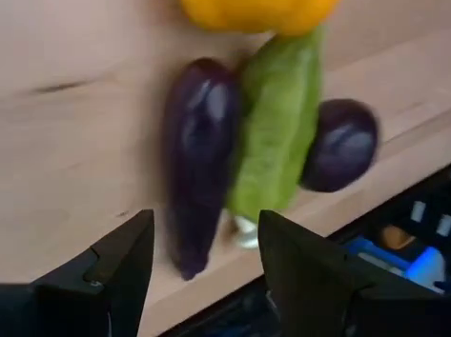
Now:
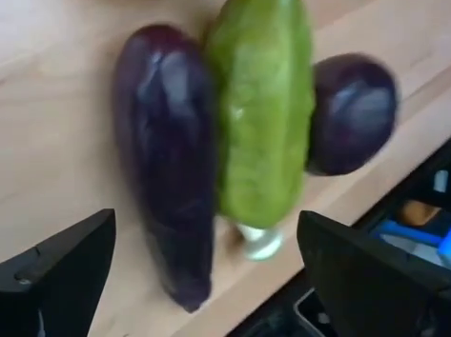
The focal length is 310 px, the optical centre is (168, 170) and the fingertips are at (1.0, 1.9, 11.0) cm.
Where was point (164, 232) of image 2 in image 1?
[182, 213]
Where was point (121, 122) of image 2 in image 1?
[169, 128]
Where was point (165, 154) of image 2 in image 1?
[198, 157]
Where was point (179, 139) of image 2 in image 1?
[210, 148]
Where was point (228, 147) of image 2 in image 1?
[243, 157]
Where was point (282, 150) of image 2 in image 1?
[283, 167]
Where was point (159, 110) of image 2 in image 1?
[201, 124]
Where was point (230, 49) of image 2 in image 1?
[258, 86]
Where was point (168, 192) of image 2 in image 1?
[193, 184]
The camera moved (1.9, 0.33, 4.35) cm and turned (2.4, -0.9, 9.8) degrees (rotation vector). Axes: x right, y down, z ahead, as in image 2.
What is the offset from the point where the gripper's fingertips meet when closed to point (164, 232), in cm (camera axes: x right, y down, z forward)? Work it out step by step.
Match in image 1: (182, 213)
Lens distortion: small
Corrected for the turn = (182, 213) rotated by (-2.4, 0.9, -9.8) degrees = (195, 223)
Disparity in x = 195 - 164 = 31 px
Pixels from centre = 195 - 168 = 27 px
Depth = (focal length * move right - pixels from centre * move ahead) / disparity = (310 * 1.9 - 27 * 4.35) / 31 = (589 - 117.45) / 31 = 471.55 / 31 = 15.2 cm
Right of the camera = (x - centre x) * depth / focal length = (164 - 168) * 15.2 / 310 = -0.2 cm
Down from the camera = (y - centre y) * depth / focal length = (232 - 170) * 15.2 / 310 = 3.0 cm
From the fingertips = (right, down, depth) - fingertips = (-0.2, 3.0, 15.2) - (1.0, 1.9, 11.0) = (-1.2, 1.1, 4.2) cm
If I closed now, would that point be between the fingertips? no
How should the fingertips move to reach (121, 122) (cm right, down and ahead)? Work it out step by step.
Match in image 1: (169, 128)
Lens distortion: small
Corrected for the turn = (169, 128) rotated by (-2.4, 0.9, -9.8) degrees = (168, 141)
Disparity in x = 168 - 121 = 47 px
Pixels from centre = 168 - 168 = 0 px
Depth = (focal length * move right - pixels from centre * move ahead) / disparity = (310 * 1.9 - 0 * 4.35) / 47 = (589 - 0) / 47 = 589 / 47 = 12.5 cm
Right of the camera = (x - centre x) * depth / focal length = (121 - 168) * 12.5 / 310 = -1.9 cm
Down from the camera = (y - centre y) * depth / focal length = (122 - 170) * 12.5 / 310 = -1.9 cm
From the fingertips = (right, down, depth) - fingertips = (-1.9, -1.9, 12.5) - (1.0, 1.9, 11.0) = (-2.9, -3.8, 1.5) cm
If I closed now, would that point be between the fingertips? no
